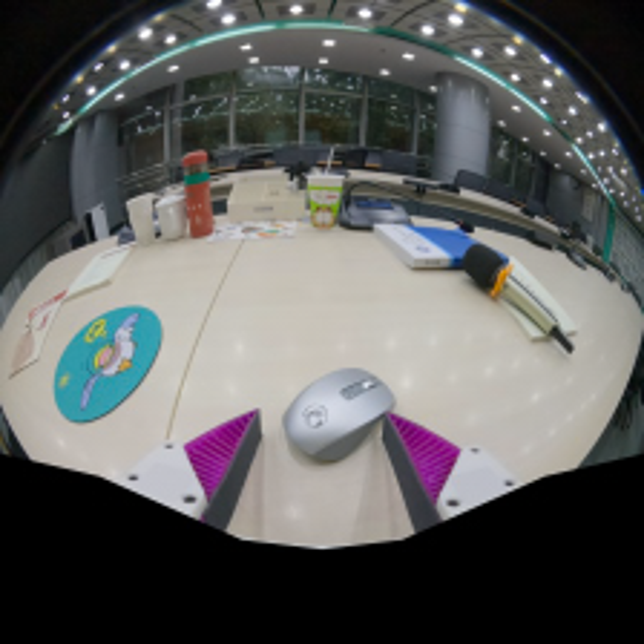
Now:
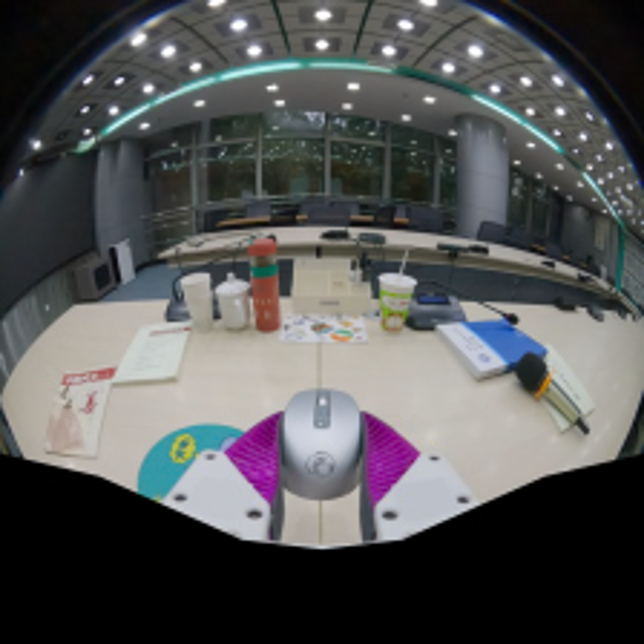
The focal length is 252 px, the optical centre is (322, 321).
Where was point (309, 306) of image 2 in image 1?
[244, 214]
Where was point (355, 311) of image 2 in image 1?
[289, 217]
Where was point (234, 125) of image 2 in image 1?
[210, 86]
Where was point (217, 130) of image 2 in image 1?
[191, 91]
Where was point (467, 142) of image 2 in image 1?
[447, 97]
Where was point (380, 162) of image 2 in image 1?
[358, 113]
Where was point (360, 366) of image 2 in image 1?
[278, 253]
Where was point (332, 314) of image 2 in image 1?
[266, 220]
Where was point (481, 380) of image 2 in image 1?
[418, 271]
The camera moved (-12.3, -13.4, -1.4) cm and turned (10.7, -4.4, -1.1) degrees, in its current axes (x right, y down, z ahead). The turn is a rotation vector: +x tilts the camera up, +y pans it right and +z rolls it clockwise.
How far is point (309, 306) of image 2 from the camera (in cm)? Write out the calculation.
Match in image 1: (244, 214)
Lens distortion: too large to triangulate
Depth ≈ 70.2 cm
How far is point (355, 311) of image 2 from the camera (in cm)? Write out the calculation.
Match in image 1: (289, 217)
Lens distortion: too large to triangulate
Depth ≈ 70.5 cm
